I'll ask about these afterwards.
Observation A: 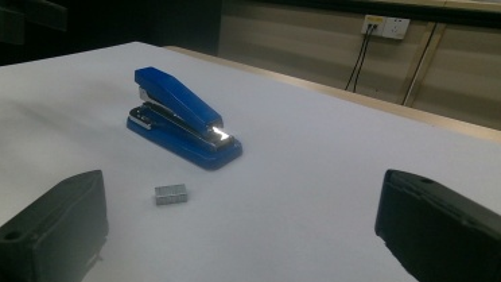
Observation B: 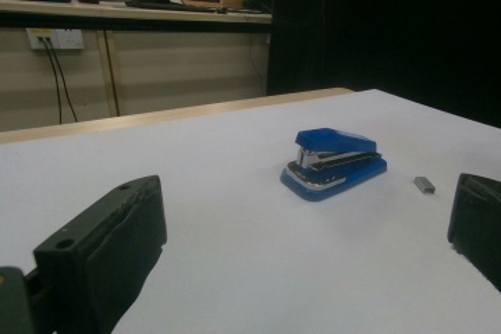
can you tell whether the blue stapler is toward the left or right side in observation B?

right

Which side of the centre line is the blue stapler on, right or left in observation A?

left

